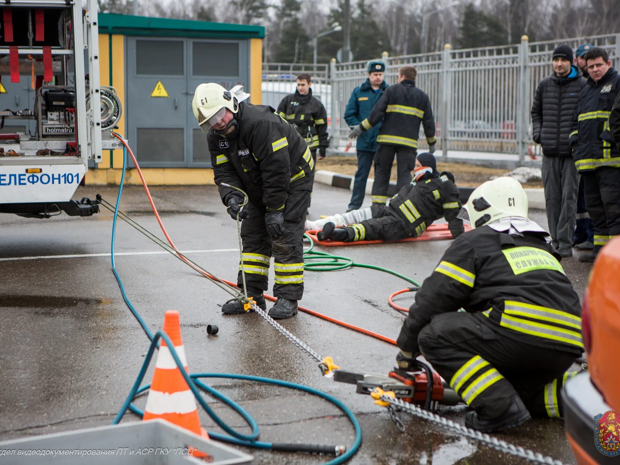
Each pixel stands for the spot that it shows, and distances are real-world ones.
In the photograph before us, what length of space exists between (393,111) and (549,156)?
225 centimetres

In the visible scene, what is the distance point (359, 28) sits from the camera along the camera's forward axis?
5353 cm

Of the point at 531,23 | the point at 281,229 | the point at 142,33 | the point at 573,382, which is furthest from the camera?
the point at 531,23

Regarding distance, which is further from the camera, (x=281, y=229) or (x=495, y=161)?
(x=495, y=161)

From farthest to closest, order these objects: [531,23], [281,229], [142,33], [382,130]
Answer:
[531,23] > [142,33] > [382,130] > [281,229]

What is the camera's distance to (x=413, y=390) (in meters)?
3.44

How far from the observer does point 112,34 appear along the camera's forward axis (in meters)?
13.0

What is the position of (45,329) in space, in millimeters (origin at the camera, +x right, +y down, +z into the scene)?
(-1771, 650, 4802)

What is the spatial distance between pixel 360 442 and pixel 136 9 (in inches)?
781

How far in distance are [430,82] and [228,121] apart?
12544 millimetres

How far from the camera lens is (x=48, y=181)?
267 inches

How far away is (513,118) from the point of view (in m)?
14.7

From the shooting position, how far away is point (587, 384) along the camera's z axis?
7.49 ft

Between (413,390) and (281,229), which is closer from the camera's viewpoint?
(413,390)

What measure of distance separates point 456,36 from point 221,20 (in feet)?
64.7

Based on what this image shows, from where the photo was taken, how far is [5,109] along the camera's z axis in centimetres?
1286

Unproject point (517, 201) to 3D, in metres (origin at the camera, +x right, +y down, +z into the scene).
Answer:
(1.03, -0.15, 3.56)

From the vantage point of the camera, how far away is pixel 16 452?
2.50 m

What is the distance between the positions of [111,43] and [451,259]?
11225mm

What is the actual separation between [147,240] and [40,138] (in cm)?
159

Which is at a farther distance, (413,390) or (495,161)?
(495,161)

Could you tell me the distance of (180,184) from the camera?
45.4 feet

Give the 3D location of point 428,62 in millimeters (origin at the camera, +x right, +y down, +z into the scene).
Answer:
(2778, -3988, 16851)
